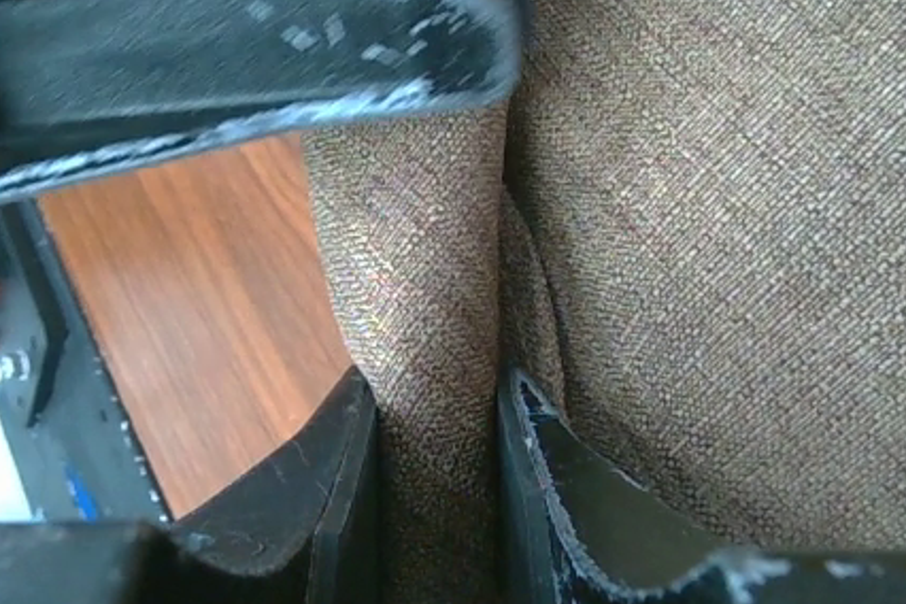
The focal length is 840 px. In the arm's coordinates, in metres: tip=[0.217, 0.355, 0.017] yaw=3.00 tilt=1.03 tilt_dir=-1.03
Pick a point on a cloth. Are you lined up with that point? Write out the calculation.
Cloth: at (783, 215)
Where the gripper would land, going straight down: (492, 372)
Error right in the picture ≈ 0.055 m
Error up in the picture ≈ 0.032 m
Picture right, in the arm's axes = (cos(yaw), sin(yaw)) = (cos(3.00), sin(3.00)) = (-0.990, 0.141)
Picture up, in the arm's axes = (-sin(yaw), cos(yaw)) = (-0.141, -0.990)
Move = error right × picture right + error up × picture up = 0.055 × (-0.990, 0.141) + 0.032 × (-0.141, -0.990) = (-0.059, -0.024) m
Target = tip + move = (0.217, 0.355) + (-0.059, -0.024) = (0.158, 0.331) m
Length of the move = √((-0.059)² + (-0.024)²) = 0.064 m
Lined up (within 0.02 m)? 0.064 ≥ 0.02, so no
